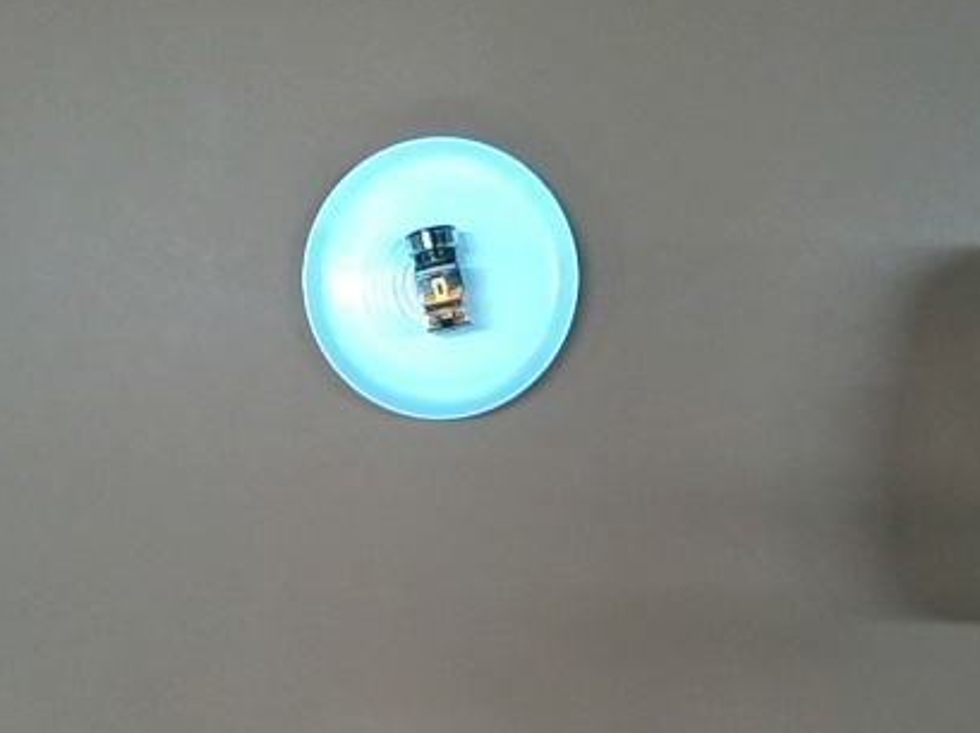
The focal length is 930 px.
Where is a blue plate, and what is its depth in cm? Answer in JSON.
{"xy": [463, 372], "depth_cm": 64.1}
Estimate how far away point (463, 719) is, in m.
0.682
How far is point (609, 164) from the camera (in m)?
0.622
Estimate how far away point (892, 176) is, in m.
0.613
